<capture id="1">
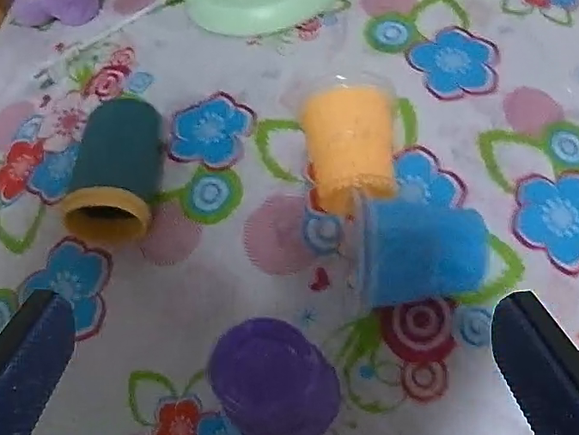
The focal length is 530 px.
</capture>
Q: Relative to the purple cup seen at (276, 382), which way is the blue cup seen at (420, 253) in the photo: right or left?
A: Right
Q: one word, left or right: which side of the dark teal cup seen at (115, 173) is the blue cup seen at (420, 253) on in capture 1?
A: Right
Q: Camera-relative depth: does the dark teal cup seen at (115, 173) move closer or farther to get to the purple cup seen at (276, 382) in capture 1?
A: Closer
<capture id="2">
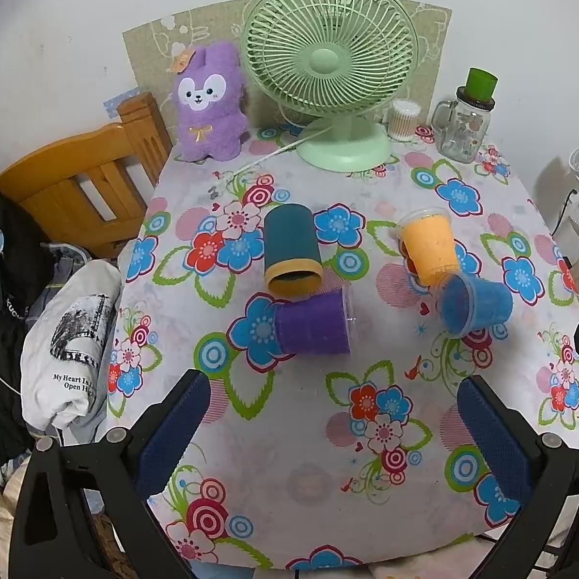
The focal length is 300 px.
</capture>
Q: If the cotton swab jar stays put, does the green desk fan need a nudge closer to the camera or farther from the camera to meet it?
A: Farther
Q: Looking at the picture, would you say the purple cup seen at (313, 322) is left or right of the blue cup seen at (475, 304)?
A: Left
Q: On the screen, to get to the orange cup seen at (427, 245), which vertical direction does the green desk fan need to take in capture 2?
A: Down
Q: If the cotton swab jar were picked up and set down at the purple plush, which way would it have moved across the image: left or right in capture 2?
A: Left
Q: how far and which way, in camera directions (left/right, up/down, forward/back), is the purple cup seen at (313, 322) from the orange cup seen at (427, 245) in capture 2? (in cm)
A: 13.2 cm to the left, 8.4 cm down, 5.8 cm back
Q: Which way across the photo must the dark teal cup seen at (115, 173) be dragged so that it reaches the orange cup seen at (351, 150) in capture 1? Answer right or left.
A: Right
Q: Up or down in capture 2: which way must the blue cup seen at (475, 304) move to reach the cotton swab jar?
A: Up
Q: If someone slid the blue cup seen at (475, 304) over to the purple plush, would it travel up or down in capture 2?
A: Up
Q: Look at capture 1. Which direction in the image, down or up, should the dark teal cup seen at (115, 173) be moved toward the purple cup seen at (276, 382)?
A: Down
